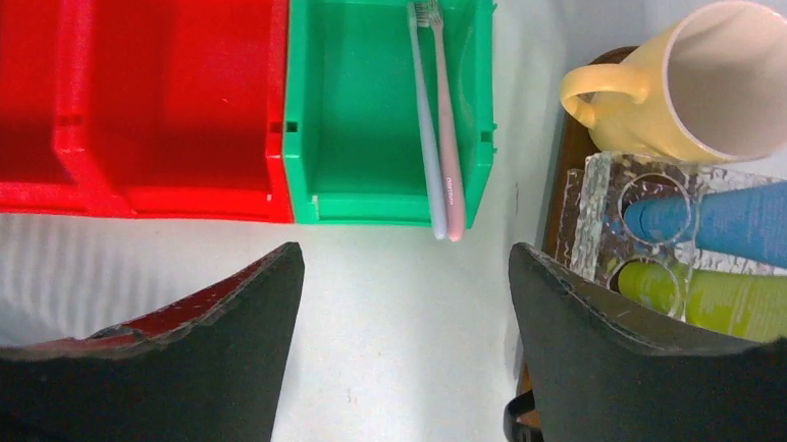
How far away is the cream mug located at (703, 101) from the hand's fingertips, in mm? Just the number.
224
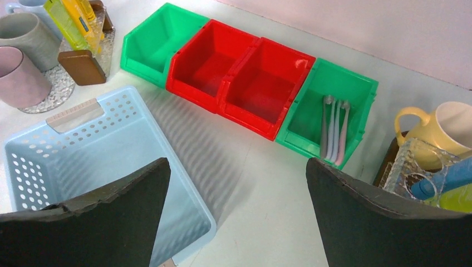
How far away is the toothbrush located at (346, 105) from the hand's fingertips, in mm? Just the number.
399
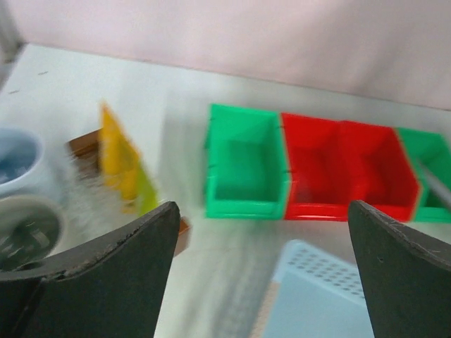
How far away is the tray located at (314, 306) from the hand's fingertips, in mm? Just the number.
347
